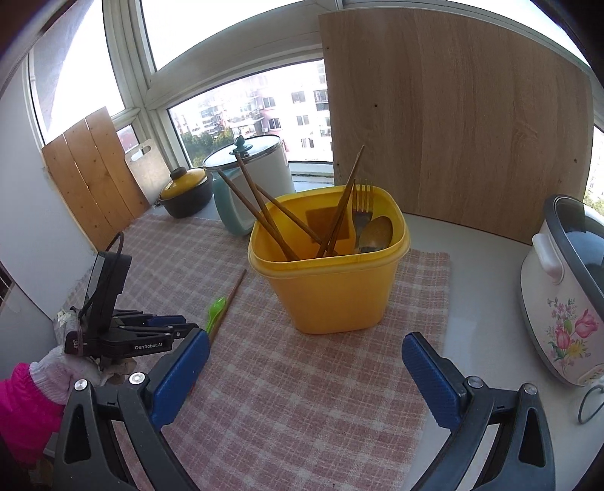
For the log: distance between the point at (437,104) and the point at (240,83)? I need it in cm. Estimated: 51.2 centimeters.
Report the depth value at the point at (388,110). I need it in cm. Estimated at 32.0 centimeters.
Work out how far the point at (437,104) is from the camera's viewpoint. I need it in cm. Roughly 27.1 centimeters.
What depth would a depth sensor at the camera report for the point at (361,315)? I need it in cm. The camera is 24.6 centimeters from the point at (361,315).
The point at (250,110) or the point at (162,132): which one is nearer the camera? The point at (250,110), by the look of it.
